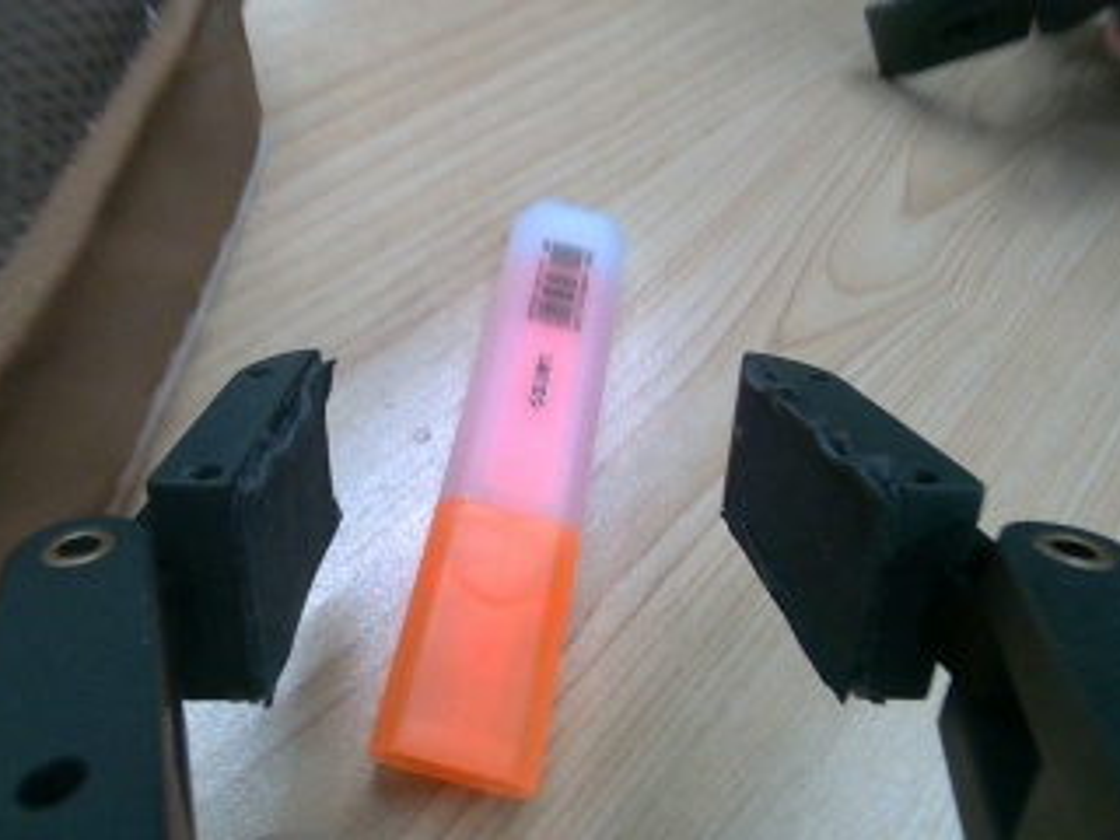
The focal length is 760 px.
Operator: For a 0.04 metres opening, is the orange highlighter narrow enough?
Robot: Yes.
